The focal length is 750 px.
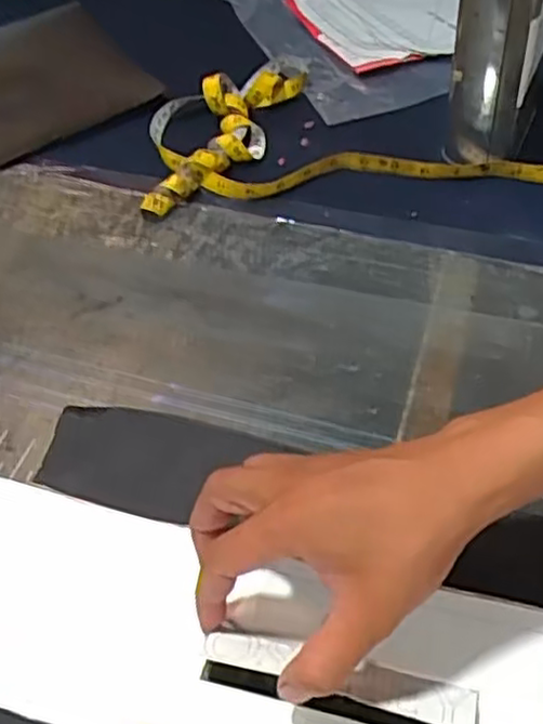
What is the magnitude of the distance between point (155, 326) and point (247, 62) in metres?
0.326

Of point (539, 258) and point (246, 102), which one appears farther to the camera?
point (246, 102)

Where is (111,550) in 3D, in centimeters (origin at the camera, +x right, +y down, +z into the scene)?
(-8.4, 9.9, 42.7)

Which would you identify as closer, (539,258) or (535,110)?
(539,258)

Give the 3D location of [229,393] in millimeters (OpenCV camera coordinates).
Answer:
(-26, 19, 483)

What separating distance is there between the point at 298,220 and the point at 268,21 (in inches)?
11.09

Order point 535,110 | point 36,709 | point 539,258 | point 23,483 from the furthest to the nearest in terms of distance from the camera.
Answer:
point 535,110 → point 539,258 → point 23,483 → point 36,709

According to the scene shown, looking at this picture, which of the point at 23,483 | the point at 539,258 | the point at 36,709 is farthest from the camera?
the point at 539,258

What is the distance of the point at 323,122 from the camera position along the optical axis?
628 millimetres

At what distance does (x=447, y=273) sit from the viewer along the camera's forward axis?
525 millimetres

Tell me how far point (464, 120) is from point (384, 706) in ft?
1.326

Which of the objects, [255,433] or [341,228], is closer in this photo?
[255,433]

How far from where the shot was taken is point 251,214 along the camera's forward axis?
1.883ft

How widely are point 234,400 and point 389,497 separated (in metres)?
0.166

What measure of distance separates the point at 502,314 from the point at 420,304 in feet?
0.186

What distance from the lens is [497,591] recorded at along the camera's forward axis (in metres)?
0.389

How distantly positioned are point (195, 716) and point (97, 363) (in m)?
0.223

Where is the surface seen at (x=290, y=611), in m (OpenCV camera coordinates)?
(0.011, 0.125, 0.398)

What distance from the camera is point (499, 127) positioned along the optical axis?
0.539 metres

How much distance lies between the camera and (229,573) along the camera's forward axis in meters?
0.365

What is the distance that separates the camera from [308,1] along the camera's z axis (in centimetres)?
73.2

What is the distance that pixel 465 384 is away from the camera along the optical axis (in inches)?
18.64

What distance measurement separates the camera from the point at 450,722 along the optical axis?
1.139ft
